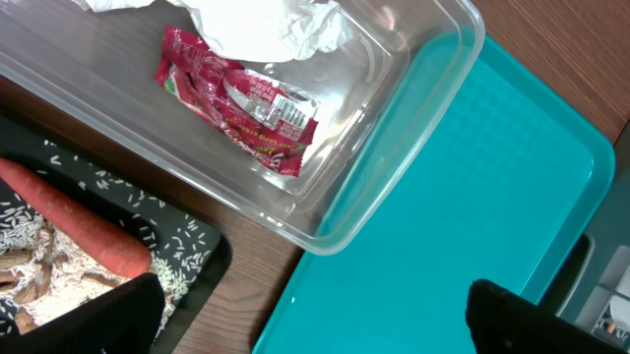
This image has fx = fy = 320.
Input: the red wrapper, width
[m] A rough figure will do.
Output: 0.05 meters
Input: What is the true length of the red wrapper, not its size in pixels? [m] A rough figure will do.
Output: 0.13 meters
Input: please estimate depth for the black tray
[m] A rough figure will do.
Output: 0.24 meters
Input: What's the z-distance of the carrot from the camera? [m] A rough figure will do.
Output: 0.24 meters
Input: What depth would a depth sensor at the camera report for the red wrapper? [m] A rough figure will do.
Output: 0.26 meters
